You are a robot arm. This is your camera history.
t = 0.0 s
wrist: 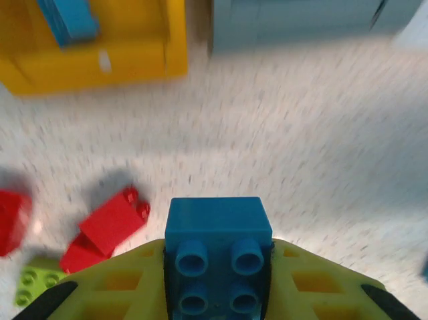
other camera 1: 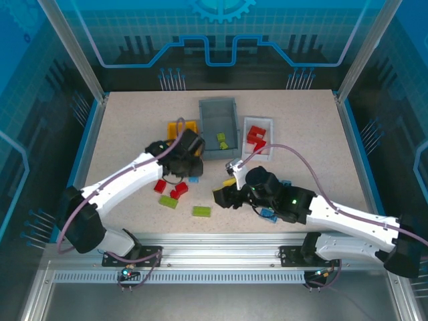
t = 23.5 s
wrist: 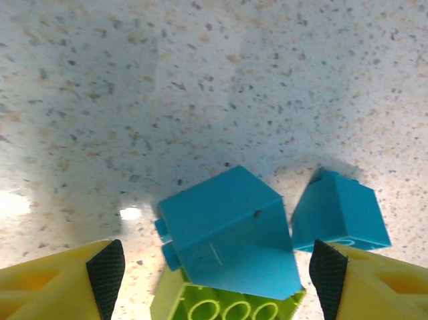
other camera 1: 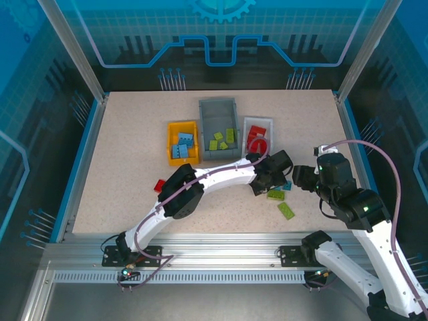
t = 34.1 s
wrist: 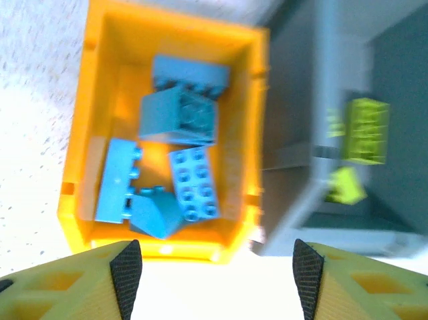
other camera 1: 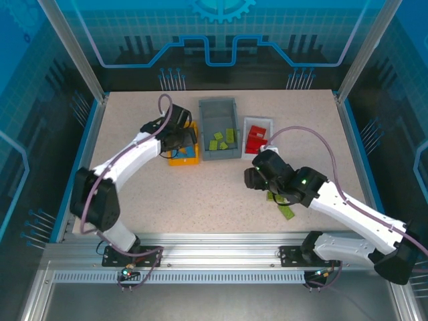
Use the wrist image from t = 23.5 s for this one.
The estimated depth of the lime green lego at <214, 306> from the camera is eleven centimetres.
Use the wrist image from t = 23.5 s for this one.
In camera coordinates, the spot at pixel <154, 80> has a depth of nine centimetres.
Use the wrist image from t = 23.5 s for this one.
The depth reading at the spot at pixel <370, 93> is thirteen centimetres.
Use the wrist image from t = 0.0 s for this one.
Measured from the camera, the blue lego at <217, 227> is eight centimetres away.
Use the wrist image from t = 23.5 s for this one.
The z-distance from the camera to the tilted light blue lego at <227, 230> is nine centimetres.
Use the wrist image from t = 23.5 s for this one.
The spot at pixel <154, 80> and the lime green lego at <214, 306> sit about nine centimetres from each other.
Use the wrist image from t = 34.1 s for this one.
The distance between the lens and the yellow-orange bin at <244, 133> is eighteen centimetres.
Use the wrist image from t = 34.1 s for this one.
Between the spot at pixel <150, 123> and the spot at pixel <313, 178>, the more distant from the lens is the spot at pixel <150, 123>.
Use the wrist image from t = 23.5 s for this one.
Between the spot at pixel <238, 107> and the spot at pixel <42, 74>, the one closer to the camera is the spot at pixel <42, 74>.
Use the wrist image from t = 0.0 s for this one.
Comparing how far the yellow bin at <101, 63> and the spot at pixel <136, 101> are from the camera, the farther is the spot at pixel <136, 101>.
